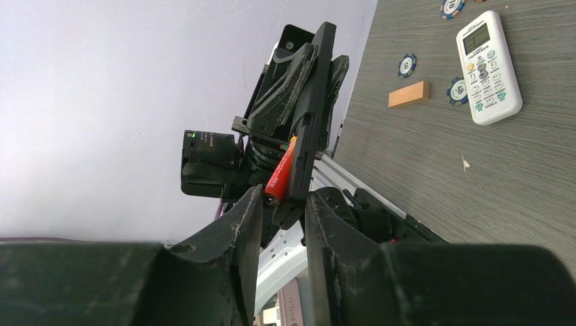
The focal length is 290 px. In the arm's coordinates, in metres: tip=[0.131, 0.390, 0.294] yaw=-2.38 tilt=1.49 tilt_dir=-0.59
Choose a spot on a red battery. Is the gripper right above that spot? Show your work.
Red battery: at (274, 189)
Going straight down, the gripper lands at: (283, 197)
Error right in the image ≈ 0.003 m
Error up in the image ≈ 0.002 m
Image right, in the arm's axes = (cos(yaw), sin(yaw)) = (cos(-2.38), sin(-2.38)) = (-0.724, -0.690)
Image up, in the arm's axes = (-sin(yaw), cos(yaw)) = (0.690, -0.724)
Move = error right × image right + error up × image up = 0.003 × (-0.724, -0.690) + 0.002 × (0.690, -0.724) = (-0.001, -0.004) m
Goal = tip + move = (0.131, 0.390) + (-0.001, -0.004) = (0.130, 0.386) m
Length of the move = √((-0.001)² + (-0.004)²) = 0.004 m
Lined up (within 0.02 m)? 0.004 < 0.02, so yes
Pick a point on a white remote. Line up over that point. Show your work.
White remote: at (494, 98)
Going straight down, the gripper lands at: (283, 197)
Error right in the image ≈ -0.022 m (measured in the arm's xy plane; from this camera angle, the point appears right of the landing spot)
Error up in the image ≈ 0.154 m
Image right, in the arm's axes = (cos(yaw), sin(yaw)) = (cos(-2.38), sin(-2.38)) = (-0.724, -0.690)
Image up, in the arm's axes = (-sin(yaw), cos(yaw)) = (0.690, -0.724)
Move = error right × image right + error up × image up = -0.022 × (-0.724, -0.690) + 0.154 × (0.690, -0.724) = (0.122, -0.096) m
Goal = tip + move = (0.131, 0.390) + (0.122, -0.096) = (0.253, 0.294) m
Length of the move = √(0.122² + (-0.096)²) = 0.155 m
Lined up already (within 0.02 m)? 0.155 ≥ 0.02, so no
